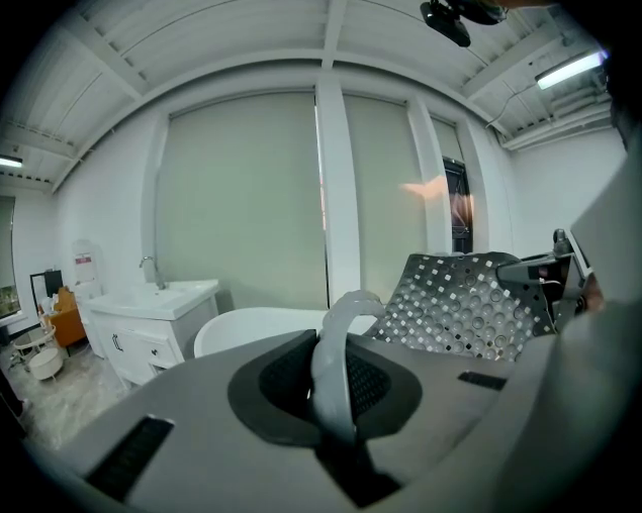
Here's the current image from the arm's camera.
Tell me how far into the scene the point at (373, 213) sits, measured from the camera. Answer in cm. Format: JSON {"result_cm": 124.3}
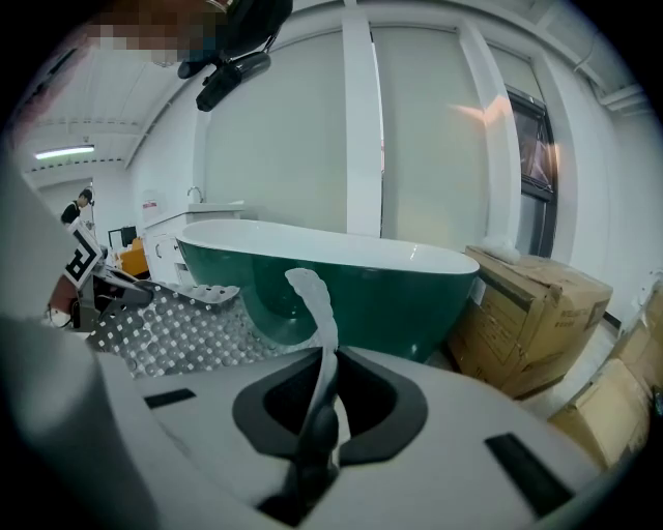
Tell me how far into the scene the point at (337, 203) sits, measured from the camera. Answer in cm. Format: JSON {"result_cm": 110.1}
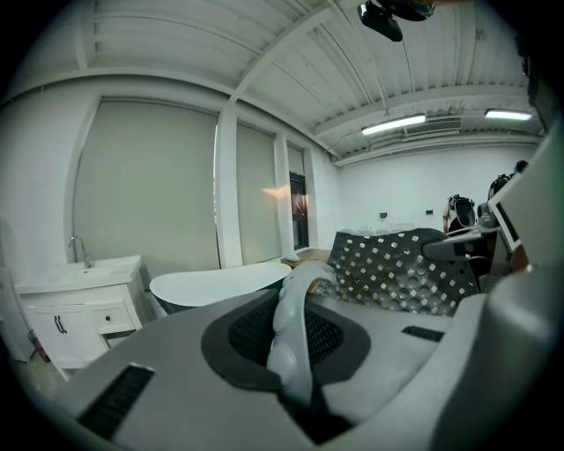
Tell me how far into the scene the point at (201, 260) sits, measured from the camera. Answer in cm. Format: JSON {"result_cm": 137.3}
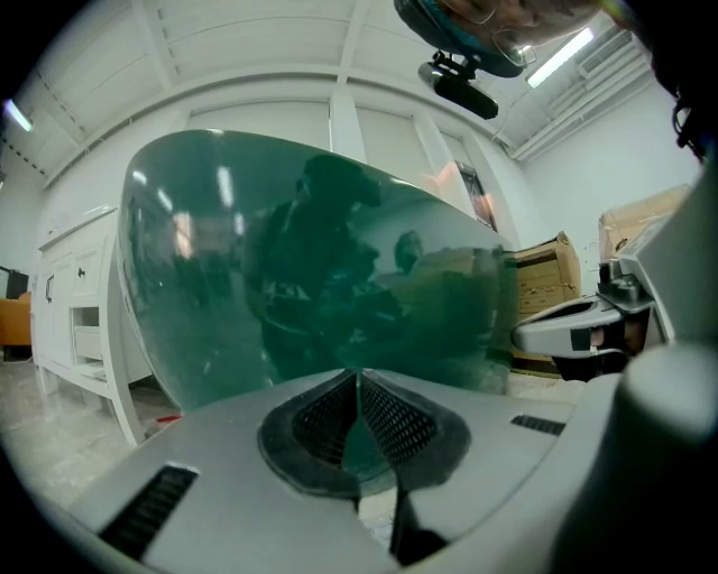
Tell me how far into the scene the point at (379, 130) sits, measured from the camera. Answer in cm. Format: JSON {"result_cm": 144.0}
